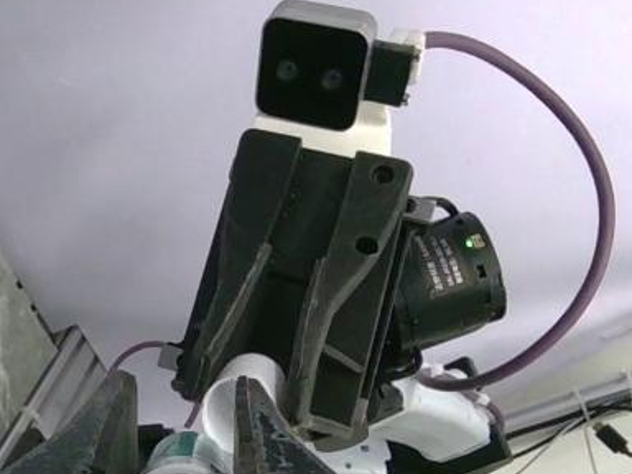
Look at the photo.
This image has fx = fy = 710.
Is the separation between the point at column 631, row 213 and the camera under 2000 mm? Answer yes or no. yes
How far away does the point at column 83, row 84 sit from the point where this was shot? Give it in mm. Its depth is about 708 mm.
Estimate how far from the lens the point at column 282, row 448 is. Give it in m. Approximately 0.099 m.
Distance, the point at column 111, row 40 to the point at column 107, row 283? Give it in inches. The distance is about 10.3 in.
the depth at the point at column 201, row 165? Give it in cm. About 74.0 cm.
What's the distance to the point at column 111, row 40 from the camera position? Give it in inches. It's roughly 27.4 in from the lens.
